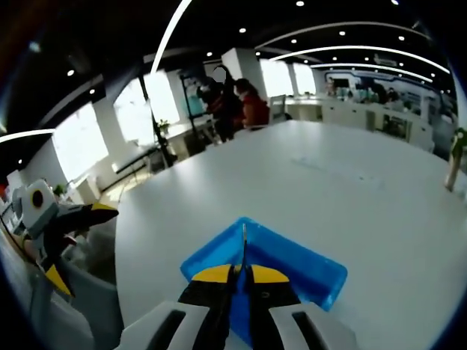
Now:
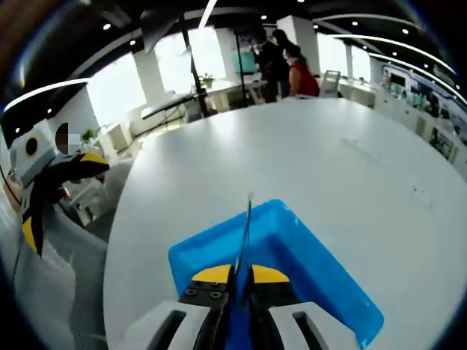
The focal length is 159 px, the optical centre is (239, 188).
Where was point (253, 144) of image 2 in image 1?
[218, 181]
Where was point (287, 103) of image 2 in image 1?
[243, 137]
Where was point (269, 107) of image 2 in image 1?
[227, 145]
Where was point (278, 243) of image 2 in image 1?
[255, 245]
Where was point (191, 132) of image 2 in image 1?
[162, 180]
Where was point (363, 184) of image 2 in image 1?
[313, 188]
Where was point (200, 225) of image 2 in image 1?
[193, 250]
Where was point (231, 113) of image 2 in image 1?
[195, 157]
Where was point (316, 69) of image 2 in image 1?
[263, 95]
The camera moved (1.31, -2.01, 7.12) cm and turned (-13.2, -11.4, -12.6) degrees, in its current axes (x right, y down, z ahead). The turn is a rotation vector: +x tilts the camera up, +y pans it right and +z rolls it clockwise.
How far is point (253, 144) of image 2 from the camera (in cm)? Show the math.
Match in image 1: (218, 181)
Lens distortion: small
With the camera's turn undone = (218, 181) rotated by (13.2, 11.4, 12.6) degrees = (256, 142)
Shift in x = 256 - 253 = 3 px, too small to triangulate
Estimated depth ≈ 36.9 cm
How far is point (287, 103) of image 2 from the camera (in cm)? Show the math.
Match in image 1: (243, 137)
Lens distortion: too large to triangulate
Estimated depth ≈ 65.1 cm
